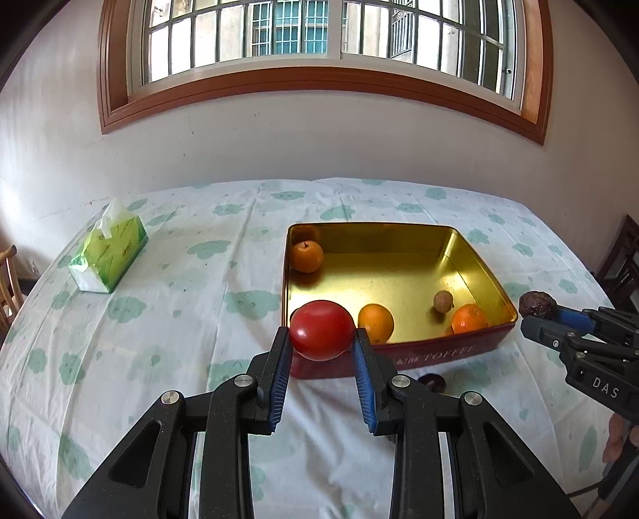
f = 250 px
- Along the camera's left-right direction, which way would the green tissue pack near x=116, y=238 have to move to get closer to the red tomato near x=322, y=328: right or left?
(a) right
(b) left
- a
- Starting a slow upward pan at the bottom of the picture, which would a viewer see before the other: the red tomato near x=322, y=328 or the green tissue pack near x=116, y=238?
(a) the green tissue pack
(b) the red tomato
- b
- Should the camera swing left or right to bring the dark wrinkled fruit near x=529, y=307 toward the centre of the view?
(a) left
(b) right
- b
- If the photo were rotated 90 degrees clockwise, which would be further right: the red tomato near x=322, y=328 or the green tissue pack near x=116, y=238?
(a) the red tomato
(b) the green tissue pack
- b
- If I want a cropped picture showing the red tomato near x=322, y=328 without the dark wrinkled fruit near x=529, y=307, should I cut from the right or left side?
(a) left
(b) right
- b
